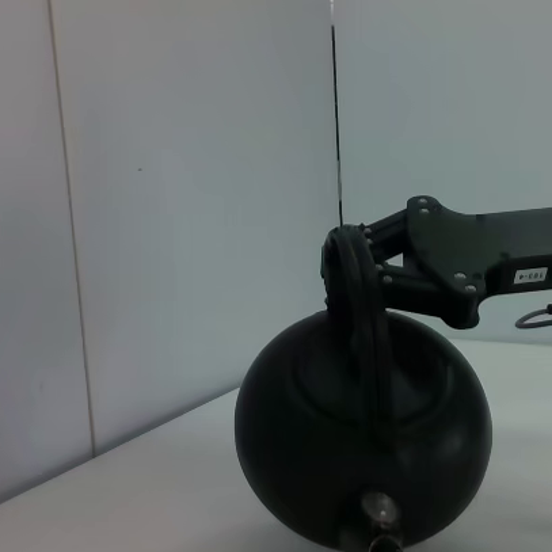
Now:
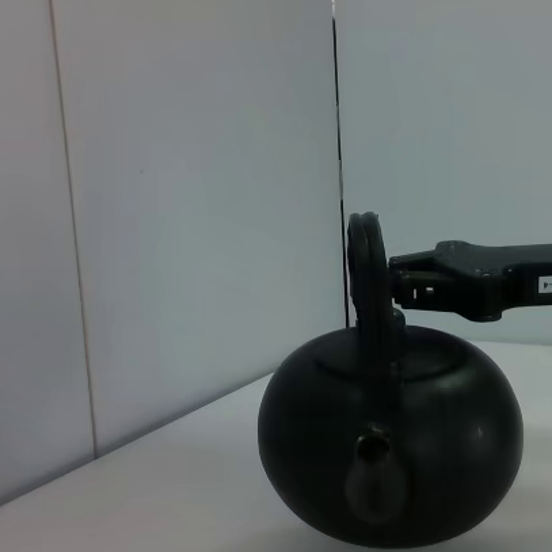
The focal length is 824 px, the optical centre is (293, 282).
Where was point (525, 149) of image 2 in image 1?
[521, 149]
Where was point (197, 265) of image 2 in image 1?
[193, 264]
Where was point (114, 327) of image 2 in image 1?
[110, 327]
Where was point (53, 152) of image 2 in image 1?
[49, 154]
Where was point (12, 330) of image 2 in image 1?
[9, 331]
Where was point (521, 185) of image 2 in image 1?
[517, 184]
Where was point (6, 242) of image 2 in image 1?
[2, 244]
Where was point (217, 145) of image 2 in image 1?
[214, 146]
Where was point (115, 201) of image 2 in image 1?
[112, 202]
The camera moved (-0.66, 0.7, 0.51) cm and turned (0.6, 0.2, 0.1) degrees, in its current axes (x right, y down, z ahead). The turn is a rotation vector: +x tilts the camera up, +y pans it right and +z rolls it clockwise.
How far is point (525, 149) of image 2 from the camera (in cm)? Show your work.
Match in image 1: (521, 149)
Lens distortion: small
Corrected for the turn = (521, 149) rotated by (-0.6, -0.2, -0.1) degrees = (517, 158)
Shift in y = 158 - 149 = 9 px, too small to triangulate
Depth by eye: about 83.6 cm
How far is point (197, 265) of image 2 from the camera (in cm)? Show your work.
Match in image 1: (193, 264)
Lens distortion: small
Corrected for the turn = (193, 264) rotated by (-0.6, -0.2, -0.1) degrees = (190, 273)
Shift in y = 273 - 265 = 8 px, too small to triangulate
Depth by eye: about 72.3 cm
